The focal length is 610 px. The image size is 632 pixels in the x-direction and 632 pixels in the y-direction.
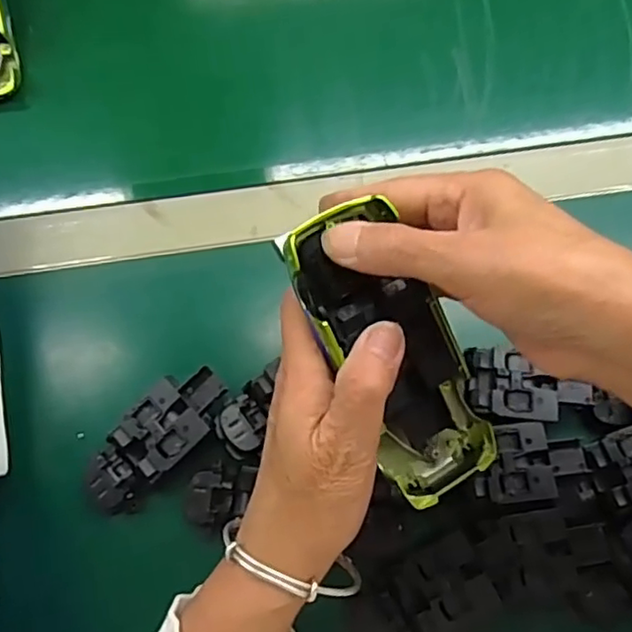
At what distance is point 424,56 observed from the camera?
46.3cm

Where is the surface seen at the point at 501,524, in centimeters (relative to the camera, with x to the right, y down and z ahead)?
(10.6, 11.9, 34.8)

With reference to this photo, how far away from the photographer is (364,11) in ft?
1.56

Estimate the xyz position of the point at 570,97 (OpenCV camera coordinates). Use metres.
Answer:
(0.191, -0.163, 0.457)

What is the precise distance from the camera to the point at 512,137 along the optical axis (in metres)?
0.45

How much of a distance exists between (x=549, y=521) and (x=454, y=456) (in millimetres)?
103

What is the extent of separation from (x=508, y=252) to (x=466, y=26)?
32.5 cm

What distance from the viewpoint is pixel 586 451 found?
1.177ft

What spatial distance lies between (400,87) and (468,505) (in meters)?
0.30

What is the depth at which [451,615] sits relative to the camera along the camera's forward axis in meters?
0.33

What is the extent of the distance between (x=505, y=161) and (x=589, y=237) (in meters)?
0.23

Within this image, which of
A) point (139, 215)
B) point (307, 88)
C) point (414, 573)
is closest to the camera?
point (414, 573)

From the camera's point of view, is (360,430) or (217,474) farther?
(217,474)

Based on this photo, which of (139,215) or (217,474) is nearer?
(217,474)

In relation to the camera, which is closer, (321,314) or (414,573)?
(321,314)

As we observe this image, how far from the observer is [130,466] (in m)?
0.37

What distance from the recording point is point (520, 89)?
18.02 inches

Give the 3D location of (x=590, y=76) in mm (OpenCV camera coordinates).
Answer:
(208, -181, 461)

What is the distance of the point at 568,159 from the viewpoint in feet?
1.40

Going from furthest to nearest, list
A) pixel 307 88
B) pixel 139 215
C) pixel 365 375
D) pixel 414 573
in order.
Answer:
pixel 307 88 > pixel 139 215 > pixel 414 573 > pixel 365 375

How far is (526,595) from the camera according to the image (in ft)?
1.11

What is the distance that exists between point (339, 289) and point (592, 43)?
1.139ft

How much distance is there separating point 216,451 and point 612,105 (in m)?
0.38
